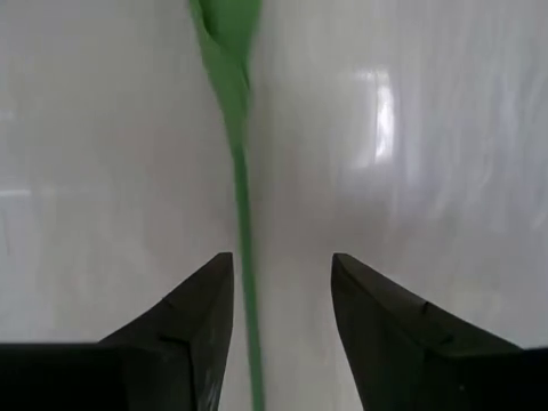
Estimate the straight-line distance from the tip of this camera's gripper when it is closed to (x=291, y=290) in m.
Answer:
0.020

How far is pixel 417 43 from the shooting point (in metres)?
0.115

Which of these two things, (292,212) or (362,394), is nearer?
(362,394)

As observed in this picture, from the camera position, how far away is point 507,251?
124 millimetres

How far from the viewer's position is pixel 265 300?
12.7 cm

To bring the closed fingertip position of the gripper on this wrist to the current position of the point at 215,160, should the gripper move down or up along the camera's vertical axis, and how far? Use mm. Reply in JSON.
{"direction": "up", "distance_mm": 34}

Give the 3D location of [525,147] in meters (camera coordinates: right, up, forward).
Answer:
(0.078, 0.018, 0.119)

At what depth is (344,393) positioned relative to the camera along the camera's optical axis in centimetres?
13.4

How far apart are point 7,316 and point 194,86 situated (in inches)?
4.58

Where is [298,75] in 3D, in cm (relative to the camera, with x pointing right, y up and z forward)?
(0.8, 4.1, 11.7)

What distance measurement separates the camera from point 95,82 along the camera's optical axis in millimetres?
120

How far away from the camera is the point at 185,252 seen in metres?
0.129

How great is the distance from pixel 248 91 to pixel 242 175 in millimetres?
27

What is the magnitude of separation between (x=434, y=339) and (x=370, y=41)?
0.091m

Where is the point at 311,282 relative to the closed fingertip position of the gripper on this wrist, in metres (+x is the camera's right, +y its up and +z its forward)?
(0.010, -0.007, 0.017)

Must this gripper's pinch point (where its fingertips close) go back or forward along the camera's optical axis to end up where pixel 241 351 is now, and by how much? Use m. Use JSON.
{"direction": "forward", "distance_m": 0.021}

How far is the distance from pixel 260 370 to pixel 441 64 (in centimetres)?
11.8

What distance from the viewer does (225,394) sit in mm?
136

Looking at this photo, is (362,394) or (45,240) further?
(45,240)

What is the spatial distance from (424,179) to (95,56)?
0.116 meters

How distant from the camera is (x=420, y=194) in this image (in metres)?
0.122

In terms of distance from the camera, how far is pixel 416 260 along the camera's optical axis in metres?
0.126

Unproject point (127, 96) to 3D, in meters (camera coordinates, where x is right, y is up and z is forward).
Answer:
(-0.050, 0.037, 0.121)
